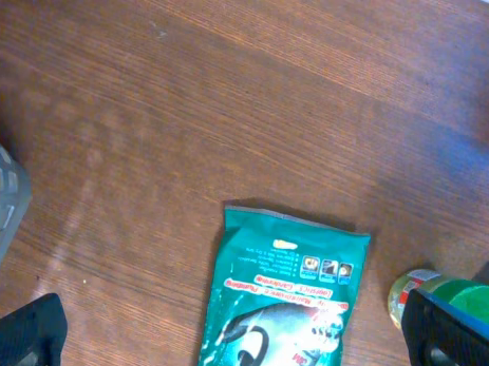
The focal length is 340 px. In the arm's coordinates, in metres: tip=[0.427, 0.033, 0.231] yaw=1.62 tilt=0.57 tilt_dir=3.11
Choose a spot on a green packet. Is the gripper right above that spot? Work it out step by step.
Green packet: at (290, 259)
Where the gripper would land: (223, 252)
Gap right in the image ≈ 0.061 m
Gap up in the image ≈ -0.006 m
Image right, in the arm's axes = (cos(yaw), sin(yaw)) = (cos(1.62), sin(1.62)) = (-0.049, 0.999)
Image up, in the arm's axes = (-sin(yaw), cos(yaw)) = (-0.999, -0.049)
Move = gap right × image right + gap up × image up = 0.061 × (-0.049, 0.999) + (-0.006) × (-0.999, -0.049) = (0.003, 0.061) m
New position = tip + move = (0.427, 0.033) + (0.003, 0.061) = (0.430, 0.094) m
Distance to move = √(0.003² + 0.061²) = 0.061 m
Lined up (within 0.02 m)? 0.061 ≥ 0.02, so no
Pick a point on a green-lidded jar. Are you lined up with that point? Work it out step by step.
Green-lidded jar: at (473, 296)
Where the gripper would land: (223, 252)
Gap right in the image ≈ 0.188 m
Gap up in the image ≈ -0.028 m
Image right, in the arm's axes = (cos(yaw), sin(yaw)) = (cos(1.62), sin(1.62)) = (-0.049, 0.999)
Image up, in the arm's axes = (-sin(yaw), cos(yaw)) = (-0.999, -0.049)
Move = gap right × image right + gap up × image up = 0.188 × (-0.049, 0.999) + (-0.028) × (-0.999, -0.049) = (0.019, 0.189) m
New position = tip + move = (0.427, 0.033) + (0.019, 0.189) = (0.446, 0.222) m
Distance to move = √(0.019² + 0.189²) = 0.190 m
Lined up (within 0.02 m)? 0.190 ≥ 0.02, so no
